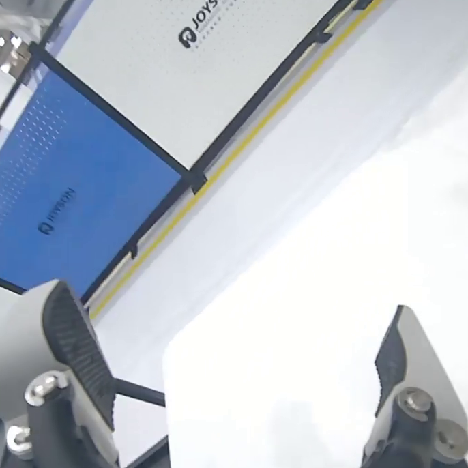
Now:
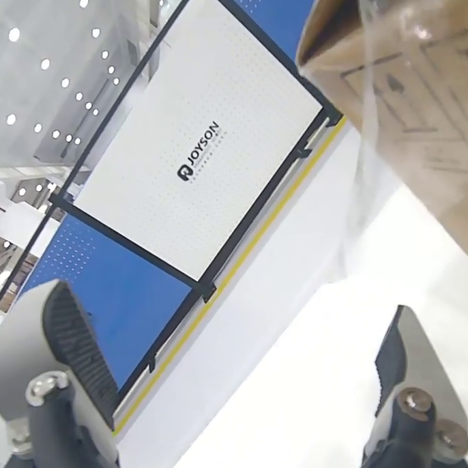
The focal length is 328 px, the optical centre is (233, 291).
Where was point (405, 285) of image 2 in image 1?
[466, 149]
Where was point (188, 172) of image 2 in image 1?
[191, 37]
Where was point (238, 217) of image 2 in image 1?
[238, 106]
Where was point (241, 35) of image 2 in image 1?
out of view
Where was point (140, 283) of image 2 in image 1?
[126, 167]
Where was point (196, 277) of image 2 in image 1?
[188, 164]
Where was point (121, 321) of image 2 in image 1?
[104, 206]
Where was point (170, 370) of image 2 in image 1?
[153, 257]
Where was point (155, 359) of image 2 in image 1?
[137, 246]
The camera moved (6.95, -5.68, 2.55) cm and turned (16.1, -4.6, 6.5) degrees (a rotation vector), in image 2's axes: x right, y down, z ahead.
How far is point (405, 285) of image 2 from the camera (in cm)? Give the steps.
Match in image 1: (466, 149)
Lens distortion: too large to triangulate
Estimated depth ≈ 22.9 cm
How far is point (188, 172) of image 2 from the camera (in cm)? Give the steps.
Match in image 1: (191, 37)
Lens distortion: too large to triangulate
Estimated depth ≈ 200.9 cm
